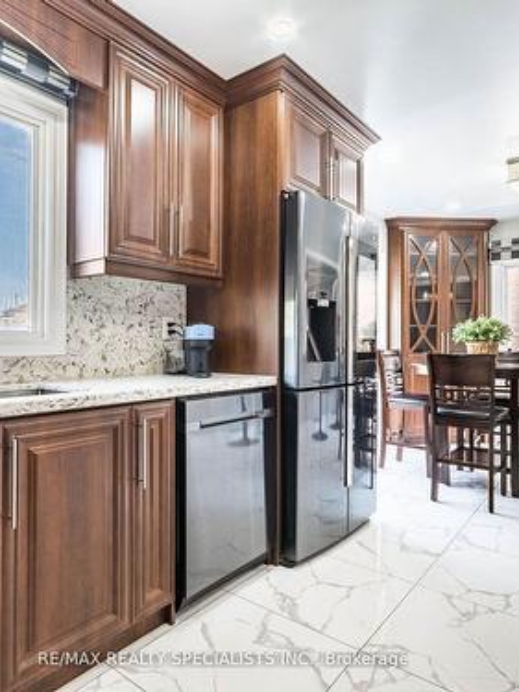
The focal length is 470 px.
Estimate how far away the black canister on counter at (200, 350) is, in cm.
229.7
